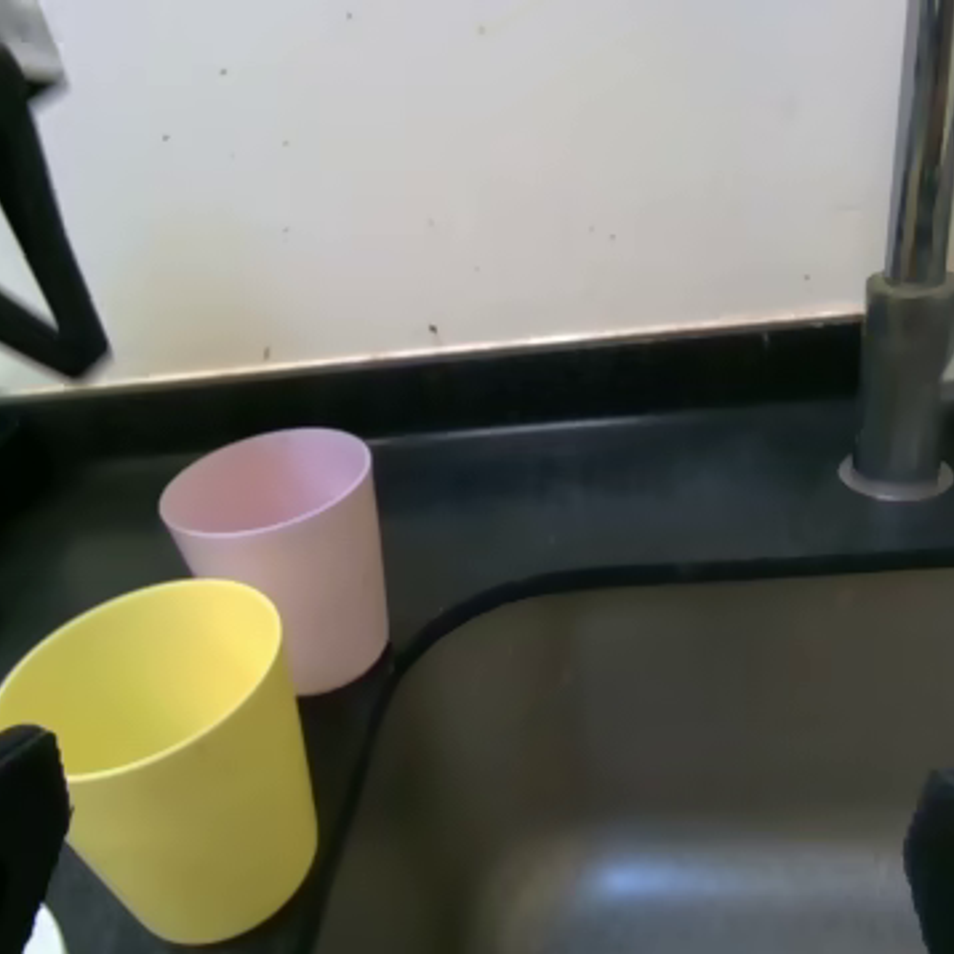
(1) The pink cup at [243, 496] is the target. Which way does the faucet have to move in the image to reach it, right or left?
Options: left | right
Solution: left
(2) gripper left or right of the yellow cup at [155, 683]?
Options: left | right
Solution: right
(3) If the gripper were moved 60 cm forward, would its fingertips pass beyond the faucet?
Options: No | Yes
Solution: Yes
